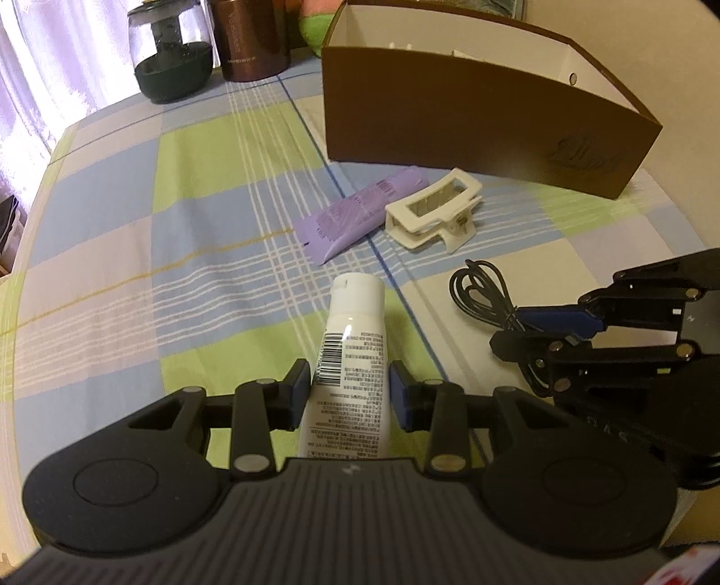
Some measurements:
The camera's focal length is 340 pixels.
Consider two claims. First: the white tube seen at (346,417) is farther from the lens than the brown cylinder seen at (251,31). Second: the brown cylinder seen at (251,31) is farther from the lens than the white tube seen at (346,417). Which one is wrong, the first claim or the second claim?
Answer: the first claim
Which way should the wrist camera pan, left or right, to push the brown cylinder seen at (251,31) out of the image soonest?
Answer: right
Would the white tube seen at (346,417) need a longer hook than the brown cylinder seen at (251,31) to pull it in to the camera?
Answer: no
